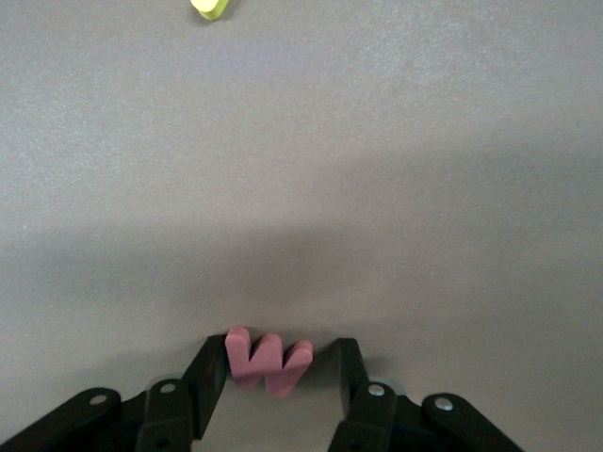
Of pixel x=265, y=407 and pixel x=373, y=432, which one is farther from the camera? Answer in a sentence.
In this photo, of pixel x=373, y=432 and pixel x=265, y=407, the more distant one is pixel x=265, y=407.

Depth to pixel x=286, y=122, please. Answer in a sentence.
The camera sees pixel x=286, y=122 at a depth of 13 cm.

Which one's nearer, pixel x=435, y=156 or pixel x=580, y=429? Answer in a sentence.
Between pixel x=435, y=156 and pixel x=580, y=429, the one more in the foreground is pixel x=435, y=156.

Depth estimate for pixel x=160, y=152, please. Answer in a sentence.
The distance between the lens and pixel x=160, y=152 is 14 cm.

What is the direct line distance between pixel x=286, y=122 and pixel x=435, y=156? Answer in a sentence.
The 3D distance between pixel x=286, y=122 and pixel x=435, y=156 comes to 6 cm.

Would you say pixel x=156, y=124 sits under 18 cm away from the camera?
Yes

